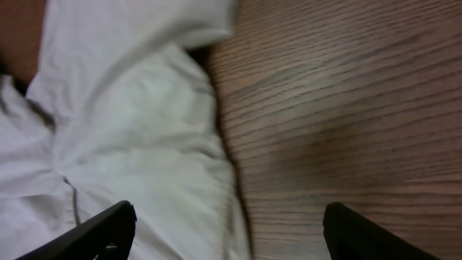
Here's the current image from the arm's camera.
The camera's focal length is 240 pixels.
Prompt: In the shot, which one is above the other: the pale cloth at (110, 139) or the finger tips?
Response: the pale cloth at (110, 139)

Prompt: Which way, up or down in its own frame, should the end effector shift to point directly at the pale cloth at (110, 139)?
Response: down

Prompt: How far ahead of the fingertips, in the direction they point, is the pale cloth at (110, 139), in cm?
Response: 20.2

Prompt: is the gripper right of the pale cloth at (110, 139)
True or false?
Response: true

